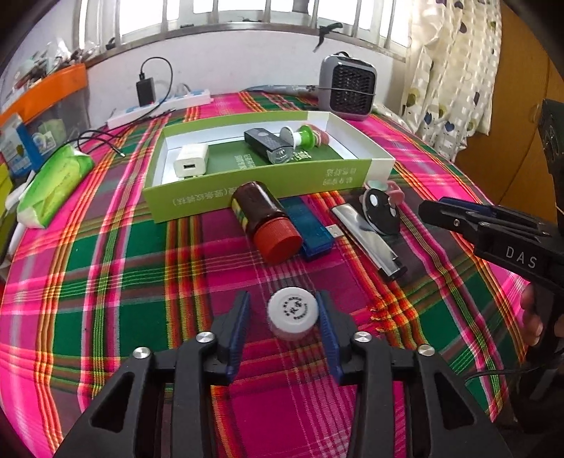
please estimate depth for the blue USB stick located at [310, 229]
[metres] I'd estimate 0.150 m.
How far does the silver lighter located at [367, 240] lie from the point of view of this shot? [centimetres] Roughly 15.3 cm.
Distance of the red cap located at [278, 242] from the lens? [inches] Depth: 4.9 in.
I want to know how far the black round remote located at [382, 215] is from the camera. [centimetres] It's 16.5 cm away.
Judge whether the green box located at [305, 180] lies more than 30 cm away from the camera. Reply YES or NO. NO.
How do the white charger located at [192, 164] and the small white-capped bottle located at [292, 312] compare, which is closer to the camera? That's the small white-capped bottle.
